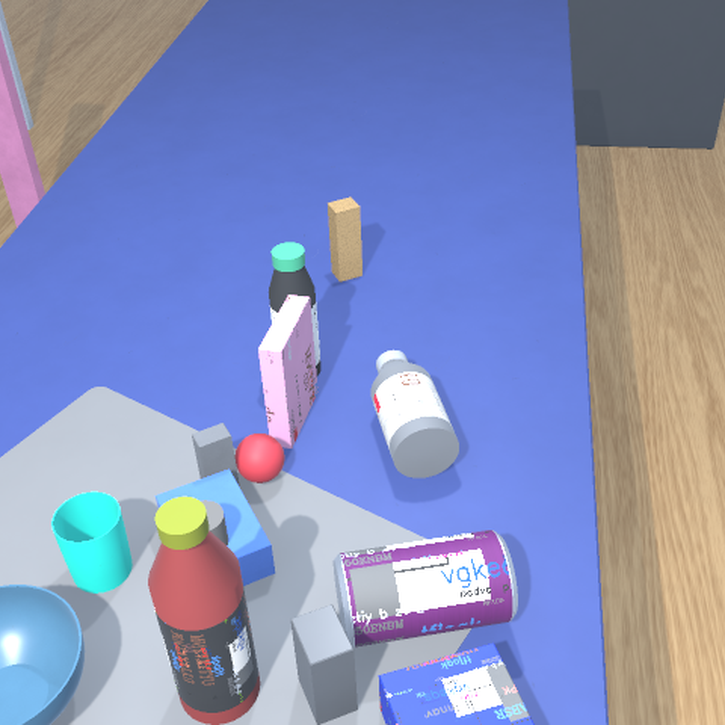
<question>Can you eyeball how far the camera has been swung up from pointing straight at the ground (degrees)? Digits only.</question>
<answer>51</answer>
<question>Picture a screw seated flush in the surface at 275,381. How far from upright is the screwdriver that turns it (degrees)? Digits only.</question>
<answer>90</answer>
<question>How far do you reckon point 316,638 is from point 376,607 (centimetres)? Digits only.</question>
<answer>5.6</answer>
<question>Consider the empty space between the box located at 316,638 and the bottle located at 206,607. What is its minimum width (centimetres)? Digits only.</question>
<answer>2.7</answer>
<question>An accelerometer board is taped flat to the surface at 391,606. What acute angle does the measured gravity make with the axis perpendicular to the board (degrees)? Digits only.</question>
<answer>53</answer>
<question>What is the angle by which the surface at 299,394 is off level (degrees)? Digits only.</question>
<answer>90</answer>
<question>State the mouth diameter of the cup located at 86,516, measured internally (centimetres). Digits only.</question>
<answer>4.9</answer>
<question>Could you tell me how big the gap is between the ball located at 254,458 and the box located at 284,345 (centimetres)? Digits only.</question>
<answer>1.7</answer>
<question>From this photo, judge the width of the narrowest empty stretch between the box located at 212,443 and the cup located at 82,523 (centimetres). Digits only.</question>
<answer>7.9</answer>
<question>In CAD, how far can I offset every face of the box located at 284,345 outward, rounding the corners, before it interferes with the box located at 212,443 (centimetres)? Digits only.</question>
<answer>4.9</answer>
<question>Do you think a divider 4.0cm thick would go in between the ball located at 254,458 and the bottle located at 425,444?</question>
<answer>yes</answer>
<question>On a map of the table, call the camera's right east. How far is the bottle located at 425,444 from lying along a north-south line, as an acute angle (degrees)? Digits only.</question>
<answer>11</answer>
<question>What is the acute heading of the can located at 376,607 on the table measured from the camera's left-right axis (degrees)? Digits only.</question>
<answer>10</answer>
